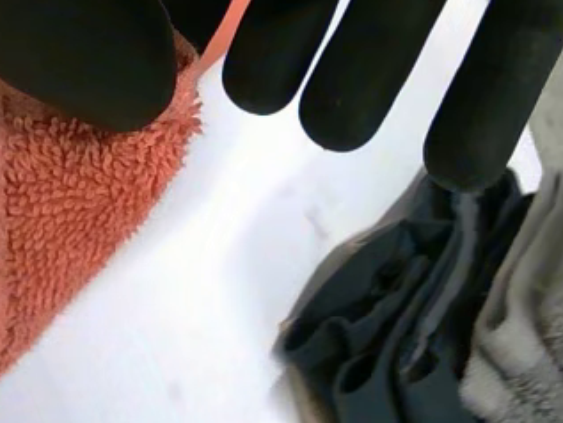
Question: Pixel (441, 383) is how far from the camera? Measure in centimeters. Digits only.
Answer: 25.4

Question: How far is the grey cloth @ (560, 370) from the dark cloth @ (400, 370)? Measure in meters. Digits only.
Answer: 0.059

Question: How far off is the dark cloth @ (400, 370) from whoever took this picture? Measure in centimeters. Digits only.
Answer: 25.8

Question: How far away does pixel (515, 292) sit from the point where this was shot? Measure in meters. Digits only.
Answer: 0.284

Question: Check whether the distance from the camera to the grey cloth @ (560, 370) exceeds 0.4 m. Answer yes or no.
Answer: no

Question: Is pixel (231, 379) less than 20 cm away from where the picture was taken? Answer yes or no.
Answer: no

